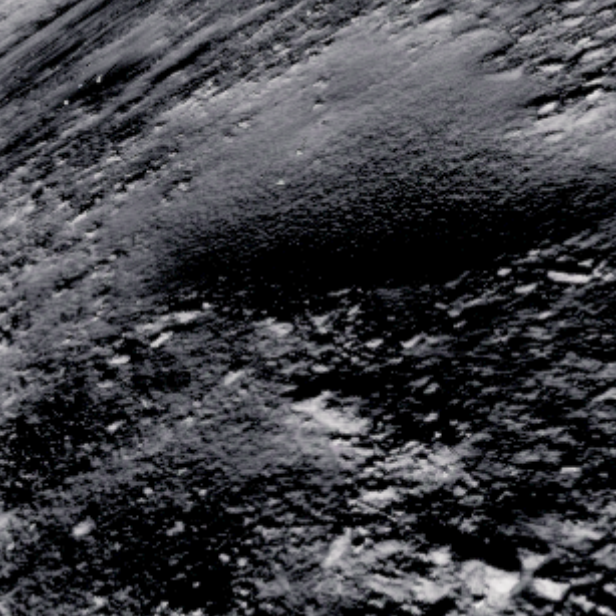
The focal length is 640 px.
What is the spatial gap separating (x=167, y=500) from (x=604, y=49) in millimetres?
1413

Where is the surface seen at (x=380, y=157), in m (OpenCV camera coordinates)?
(0.18, -0.41, 1.75)

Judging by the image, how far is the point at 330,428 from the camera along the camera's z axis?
1.17m

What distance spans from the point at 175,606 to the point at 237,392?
1.41ft

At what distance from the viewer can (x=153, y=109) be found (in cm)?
338

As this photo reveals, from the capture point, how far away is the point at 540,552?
876 millimetres

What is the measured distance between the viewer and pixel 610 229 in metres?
1.19

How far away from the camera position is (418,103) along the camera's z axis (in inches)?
73.4

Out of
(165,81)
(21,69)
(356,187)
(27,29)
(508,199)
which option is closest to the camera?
(508,199)

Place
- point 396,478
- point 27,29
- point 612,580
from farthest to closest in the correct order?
point 27,29 > point 396,478 > point 612,580

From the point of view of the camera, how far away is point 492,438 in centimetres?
102

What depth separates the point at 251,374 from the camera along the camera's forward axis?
1376mm

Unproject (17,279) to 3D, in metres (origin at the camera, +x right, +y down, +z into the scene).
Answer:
(-1.22, -0.12, 2.53)

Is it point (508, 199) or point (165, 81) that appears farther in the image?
point (165, 81)

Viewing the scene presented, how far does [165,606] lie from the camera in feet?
3.50

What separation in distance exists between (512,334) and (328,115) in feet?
4.05

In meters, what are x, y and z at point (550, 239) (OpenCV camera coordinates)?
(0.43, -0.13, 1.24)

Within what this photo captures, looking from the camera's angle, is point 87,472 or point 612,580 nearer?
point 612,580

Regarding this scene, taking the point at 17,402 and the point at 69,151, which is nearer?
the point at 17,402

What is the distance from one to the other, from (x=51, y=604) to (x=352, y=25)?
7.76ft

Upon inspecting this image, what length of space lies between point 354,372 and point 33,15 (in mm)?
36533

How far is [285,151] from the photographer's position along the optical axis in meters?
2.09

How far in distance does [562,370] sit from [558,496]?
0.67 ft
